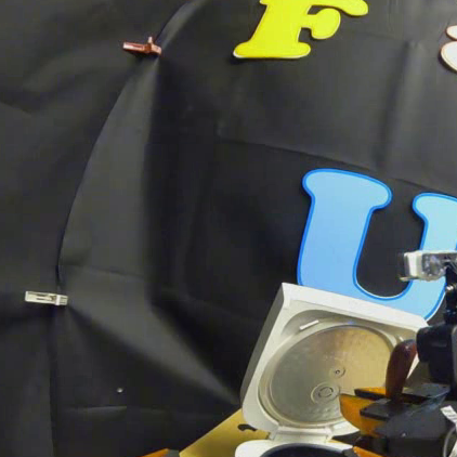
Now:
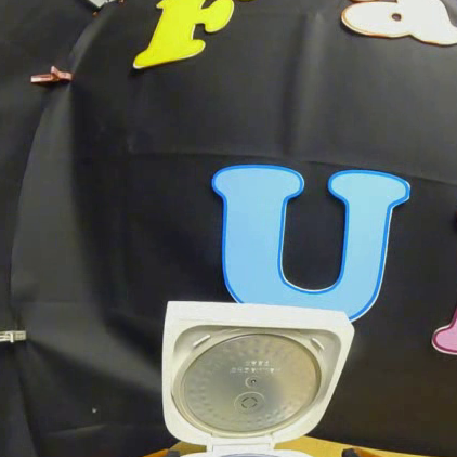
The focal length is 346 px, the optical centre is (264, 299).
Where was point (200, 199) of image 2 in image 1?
[287, 194]
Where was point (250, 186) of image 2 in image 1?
[340, 191]
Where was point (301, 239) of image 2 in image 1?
[378, 248]
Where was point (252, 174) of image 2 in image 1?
[345, 180]
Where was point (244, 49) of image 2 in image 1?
[347, 61]
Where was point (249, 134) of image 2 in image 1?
[345, 143]
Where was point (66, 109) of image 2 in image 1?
[152, 82]
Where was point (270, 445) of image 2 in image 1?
[328, 437]
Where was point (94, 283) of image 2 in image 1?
[150, 259]
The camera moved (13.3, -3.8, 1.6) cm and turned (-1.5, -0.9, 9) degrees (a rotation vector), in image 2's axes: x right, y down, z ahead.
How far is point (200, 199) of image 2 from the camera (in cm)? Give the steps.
Match in image 1: (287, 194)
Lens distortion: too large to triangulate
Estimated depth ≈ 60.9 cm
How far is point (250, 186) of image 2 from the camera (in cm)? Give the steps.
Match in image 1: (340, 191)
Lens distortion: too large to triangulate
Estimated depth ≈ 56.8 cm
